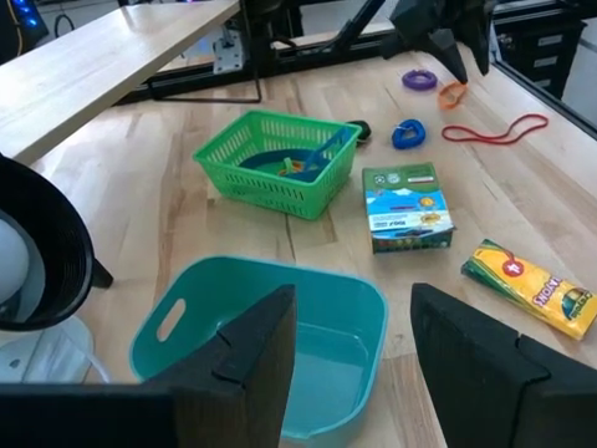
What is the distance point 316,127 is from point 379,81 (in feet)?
0.812

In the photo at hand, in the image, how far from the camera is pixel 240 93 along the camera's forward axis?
0.676 metres

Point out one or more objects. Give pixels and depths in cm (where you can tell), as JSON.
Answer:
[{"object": "purple band", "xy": [418, 80]}, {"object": "blue band", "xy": [409, 133]}, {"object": "green-and-white packet", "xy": [406, 210], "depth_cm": 35.8}, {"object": "teal bin", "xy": [323, 349], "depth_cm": 29.8}]

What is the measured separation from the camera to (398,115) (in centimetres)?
54.9

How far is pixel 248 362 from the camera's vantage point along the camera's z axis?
0.063 metres

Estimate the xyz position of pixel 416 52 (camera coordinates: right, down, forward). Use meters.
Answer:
(0.208, -0.302, 0.702)

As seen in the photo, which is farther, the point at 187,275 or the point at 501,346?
the point at 187,275

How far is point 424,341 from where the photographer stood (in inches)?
3.64

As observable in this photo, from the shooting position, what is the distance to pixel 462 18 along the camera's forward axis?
457 millimetres

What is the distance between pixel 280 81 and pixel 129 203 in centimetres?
34.5

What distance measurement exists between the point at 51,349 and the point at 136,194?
8.65 inches

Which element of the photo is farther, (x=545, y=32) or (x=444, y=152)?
(x=545, y=32)

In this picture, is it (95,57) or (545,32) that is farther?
(545,32)

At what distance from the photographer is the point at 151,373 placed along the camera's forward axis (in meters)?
0.259

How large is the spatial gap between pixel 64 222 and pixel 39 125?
101mm

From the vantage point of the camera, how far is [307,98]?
0.628 metres

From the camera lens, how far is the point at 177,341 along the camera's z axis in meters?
0.295

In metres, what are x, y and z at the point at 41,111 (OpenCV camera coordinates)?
(-0.216, -0.095, 0.350)
